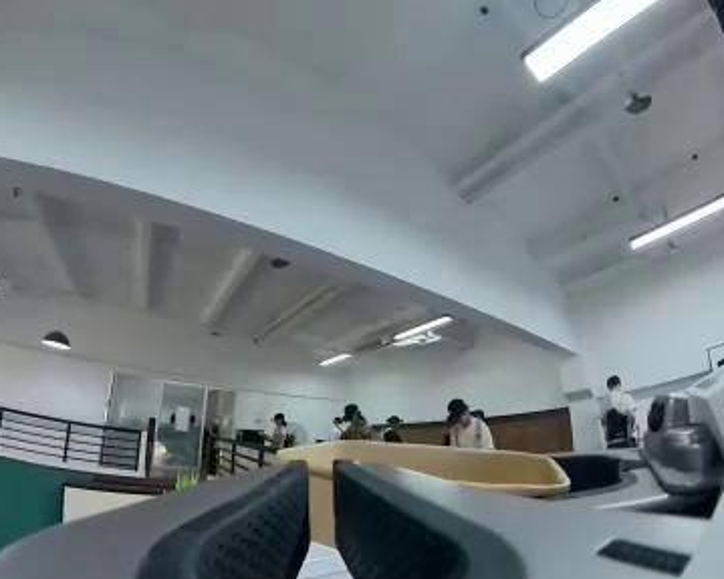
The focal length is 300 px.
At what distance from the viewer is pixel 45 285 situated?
13.467 ft

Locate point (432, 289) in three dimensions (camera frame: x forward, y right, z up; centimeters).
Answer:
(216.4, 50.1, 0.3)

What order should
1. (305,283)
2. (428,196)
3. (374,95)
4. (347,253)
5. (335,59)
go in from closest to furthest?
(347,253) → (335,59) → (374,95) → (428,196) → (305,283)

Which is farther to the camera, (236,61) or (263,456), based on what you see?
(263,456)

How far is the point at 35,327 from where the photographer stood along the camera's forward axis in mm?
3941

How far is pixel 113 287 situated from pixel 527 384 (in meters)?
7.676

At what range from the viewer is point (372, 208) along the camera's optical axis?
2085 millimetres

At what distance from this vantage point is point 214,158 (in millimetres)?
1447

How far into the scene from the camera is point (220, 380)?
243.01 inches

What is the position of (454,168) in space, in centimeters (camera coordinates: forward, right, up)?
(304.7, 96.5, 124.3)

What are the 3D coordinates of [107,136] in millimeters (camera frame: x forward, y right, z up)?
(1101, -1196, 787)

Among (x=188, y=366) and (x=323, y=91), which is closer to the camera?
(x=323, y=91)

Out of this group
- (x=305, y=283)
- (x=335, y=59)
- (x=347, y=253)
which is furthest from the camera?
(x=305, y=283)

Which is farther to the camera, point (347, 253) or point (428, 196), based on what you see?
point (428, 196)

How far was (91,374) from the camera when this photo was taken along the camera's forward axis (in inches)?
182.38

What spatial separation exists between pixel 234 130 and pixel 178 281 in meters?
4.028

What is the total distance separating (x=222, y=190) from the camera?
1400 mm

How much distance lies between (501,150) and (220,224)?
2.741 metres

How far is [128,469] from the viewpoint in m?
4.460

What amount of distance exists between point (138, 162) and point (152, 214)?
0.867ft

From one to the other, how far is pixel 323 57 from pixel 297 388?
6.092 meters

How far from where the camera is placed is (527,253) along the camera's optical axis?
3861mm

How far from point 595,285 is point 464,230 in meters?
3.048
